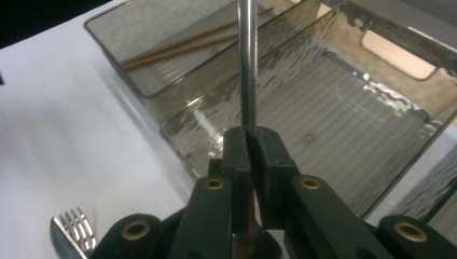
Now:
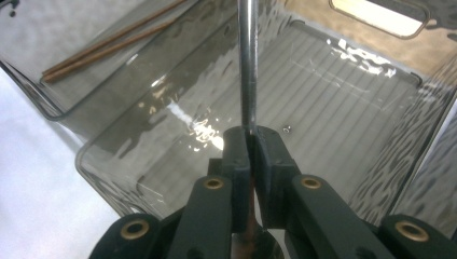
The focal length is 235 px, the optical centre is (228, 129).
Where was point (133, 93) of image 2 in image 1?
[197, 89]
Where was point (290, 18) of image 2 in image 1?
[325, 50]
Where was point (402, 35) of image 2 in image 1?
[417, 77]
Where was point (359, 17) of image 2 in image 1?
[383, 58]
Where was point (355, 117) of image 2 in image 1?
[367, 137]
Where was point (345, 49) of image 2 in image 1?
[368, 81]
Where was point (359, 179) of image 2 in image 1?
[363, 186]
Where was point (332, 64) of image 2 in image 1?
[355, 92]
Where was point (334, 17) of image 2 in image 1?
[362, 54]
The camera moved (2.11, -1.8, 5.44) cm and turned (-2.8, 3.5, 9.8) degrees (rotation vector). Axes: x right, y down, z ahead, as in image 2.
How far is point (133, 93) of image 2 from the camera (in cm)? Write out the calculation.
Match in image 1: (197, 89)
Lens distortion: small
Corrected for the turn = (197, 89) rotated by (2.8, -3.5, -9.8) degrees = (174, 84)
Shift in x = 174 - 133 = 41 px
Pixels from centre = 174 - 228 = -54 px
Depth = (focal length * move right - pixels from centre * move ahead) / shift = (235 * 2.11 - (-54) * 5.44) / 41 = (495.85 - (-293.76)) / 41 = 789.61 / 41 = 19.3 cm
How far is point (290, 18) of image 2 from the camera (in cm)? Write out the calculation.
Match in image 1: (325, 50)
Lens distortion: small
Corrected for the turn = (325, 50) rotated by (2.8, -3.5, -9.8) degrees = (295, 25)
Shift in y = 25 - 18 = 7 px, too small to triangulate
Depth ≈ 26.8 cm
